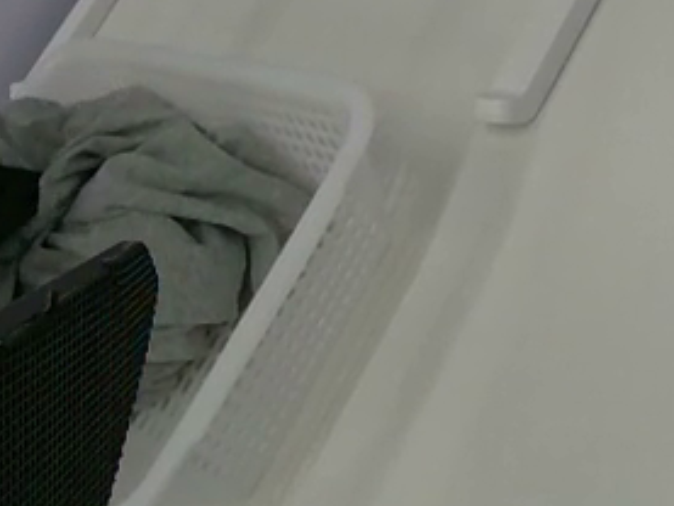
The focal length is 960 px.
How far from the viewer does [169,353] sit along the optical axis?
1.950ft

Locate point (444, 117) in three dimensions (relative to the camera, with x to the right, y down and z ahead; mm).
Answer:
(71, -89, 618)

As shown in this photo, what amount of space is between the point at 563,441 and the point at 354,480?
119 mm

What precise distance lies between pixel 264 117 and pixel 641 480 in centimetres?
31.1

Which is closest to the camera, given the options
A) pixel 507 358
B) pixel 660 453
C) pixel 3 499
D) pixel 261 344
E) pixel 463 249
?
pixel 3 499

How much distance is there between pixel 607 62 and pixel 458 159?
0.361 feet

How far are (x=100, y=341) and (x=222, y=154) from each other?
0.460 m

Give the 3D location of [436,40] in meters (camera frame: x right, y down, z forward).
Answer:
(0.070, -0.150, 0.657)

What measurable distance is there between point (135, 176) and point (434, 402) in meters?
0.226

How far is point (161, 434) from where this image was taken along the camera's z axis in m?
0.618

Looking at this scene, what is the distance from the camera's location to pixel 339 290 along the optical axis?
541 millimetres

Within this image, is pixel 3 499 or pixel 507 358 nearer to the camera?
pixel 3 499

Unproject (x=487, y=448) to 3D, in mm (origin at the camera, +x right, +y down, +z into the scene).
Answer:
(77, 98, 489)

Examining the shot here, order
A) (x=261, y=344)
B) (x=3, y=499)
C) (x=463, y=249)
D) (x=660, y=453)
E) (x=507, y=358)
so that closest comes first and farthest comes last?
(x=3, y=499), (x=660, y=453), (x=261, y=344), (x=507, y=358), (x=463, y=249)

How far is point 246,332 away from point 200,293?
0.377 ft

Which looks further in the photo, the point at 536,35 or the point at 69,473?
the point at 536,35

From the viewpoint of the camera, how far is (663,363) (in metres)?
0.457

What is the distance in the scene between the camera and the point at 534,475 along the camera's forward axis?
1.535ft

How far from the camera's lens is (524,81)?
567mm

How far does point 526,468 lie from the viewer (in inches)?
18.59

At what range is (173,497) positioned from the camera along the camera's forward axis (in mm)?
475

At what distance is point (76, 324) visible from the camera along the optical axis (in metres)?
0.123

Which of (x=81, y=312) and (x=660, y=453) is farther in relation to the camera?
(x=660, y=453)
